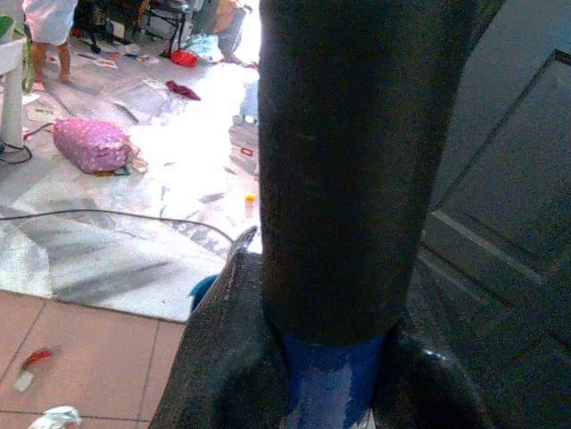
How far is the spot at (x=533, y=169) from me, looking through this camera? 652 millimeters
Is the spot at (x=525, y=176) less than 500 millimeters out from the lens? No
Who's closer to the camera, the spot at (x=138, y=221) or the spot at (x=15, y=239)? The spot at (x=15, y=239)
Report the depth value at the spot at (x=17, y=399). 740 millimeters
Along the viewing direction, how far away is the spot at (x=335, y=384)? 63 millimeters
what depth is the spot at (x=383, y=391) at 66 millimeters
